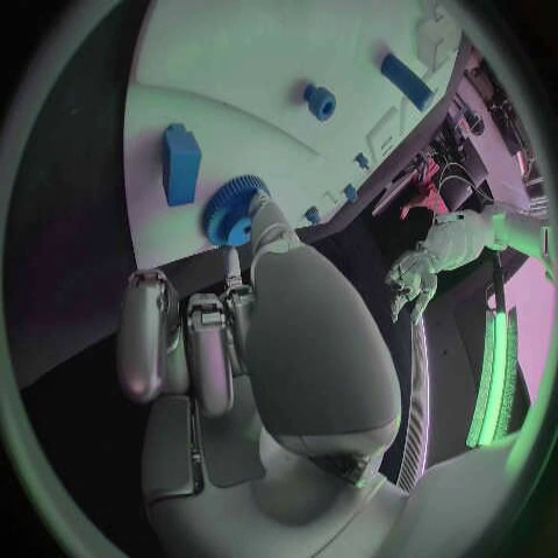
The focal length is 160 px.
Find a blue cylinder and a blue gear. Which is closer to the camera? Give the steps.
Blue cylinder: pixel (326, 109), depth ≈ 6.1 cm
Blue gear: pixel (227, 221), depth ≈ 11.2 cm
Depths: 6.1 < 11.2
Closer to the camera: blue cylinder
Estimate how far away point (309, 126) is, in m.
0.085
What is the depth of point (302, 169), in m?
0.138
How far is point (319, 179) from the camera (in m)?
0.176
